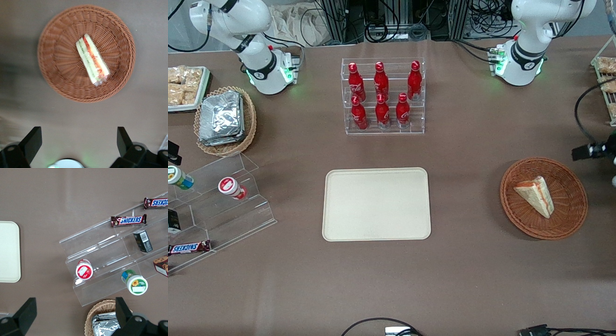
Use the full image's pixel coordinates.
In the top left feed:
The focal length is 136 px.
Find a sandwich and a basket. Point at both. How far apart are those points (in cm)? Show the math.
Sandwich: at (92, 59), depth ≈ 37.1 cm
Basket: at (58, 70), depth ≈ 46.7 cm
Offset across the image ≈ 11.8 cm
Depth offset = 46.7 − 37.1 = 9.6 cm
Straight-line distance = √(offset across the image² + depth offset²) = √(11.8² + 9.6²) = 15.2 cm
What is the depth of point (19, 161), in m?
0.09
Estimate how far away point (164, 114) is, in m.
0.54
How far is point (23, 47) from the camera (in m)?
0.44
